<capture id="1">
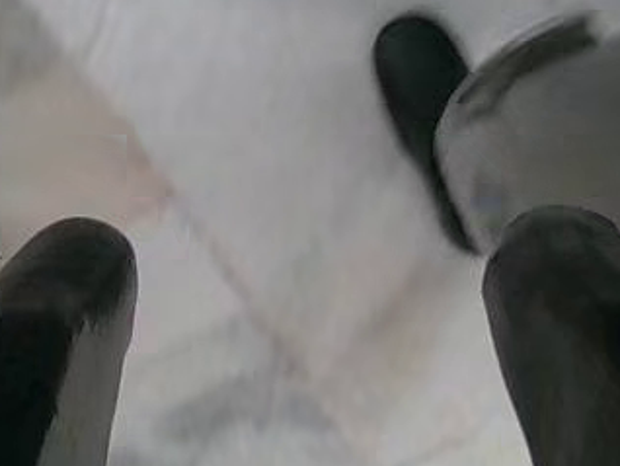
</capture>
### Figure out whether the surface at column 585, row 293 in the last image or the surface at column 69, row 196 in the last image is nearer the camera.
the surface at column 585, row 293 in the last image

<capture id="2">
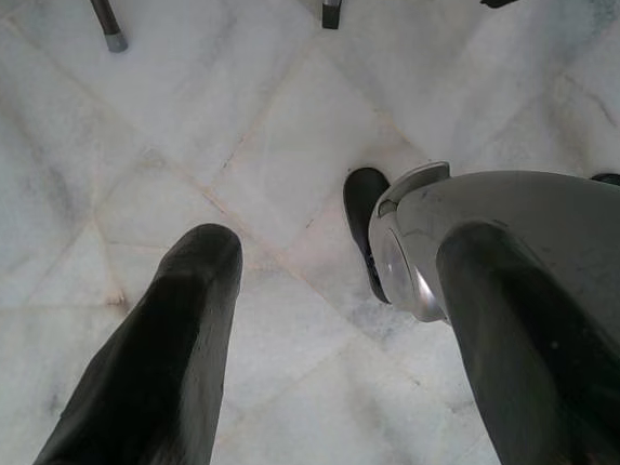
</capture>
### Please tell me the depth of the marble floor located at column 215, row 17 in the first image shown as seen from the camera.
572 millimeters

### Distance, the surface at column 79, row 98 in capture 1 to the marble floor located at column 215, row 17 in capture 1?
122 millimeters

